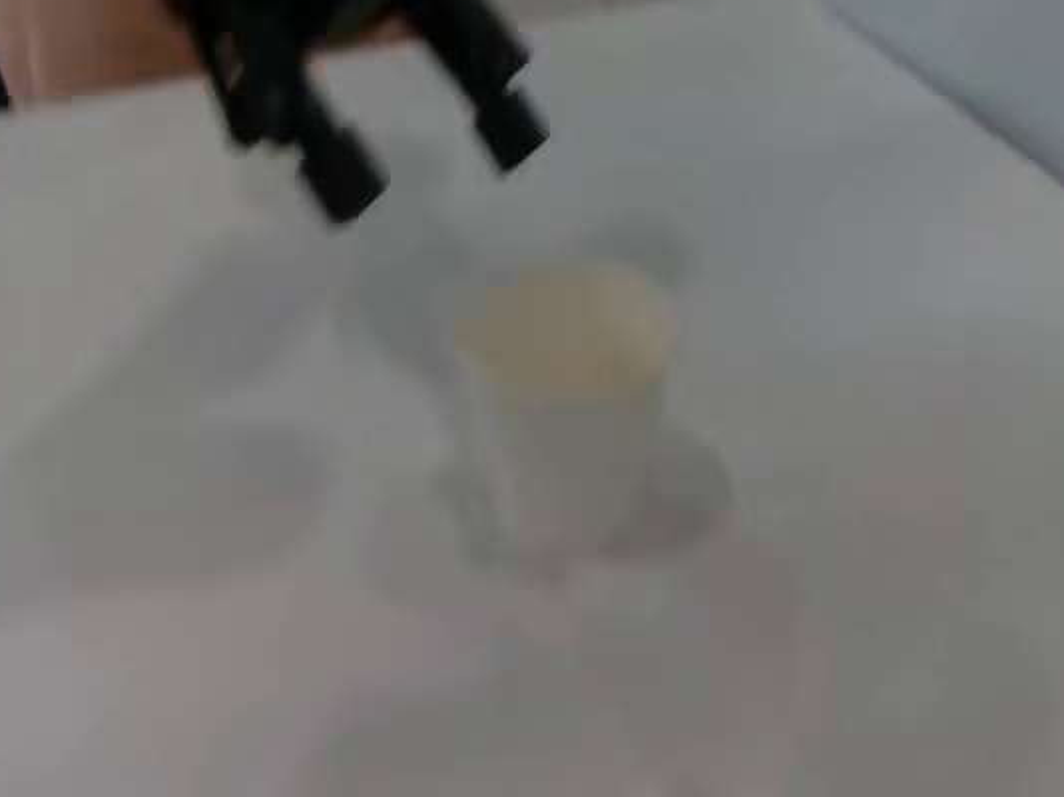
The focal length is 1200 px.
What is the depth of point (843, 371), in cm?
47.2
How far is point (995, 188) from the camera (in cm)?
57.9
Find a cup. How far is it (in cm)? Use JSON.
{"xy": [566, 349], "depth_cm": 39.7}
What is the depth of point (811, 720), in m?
0.35
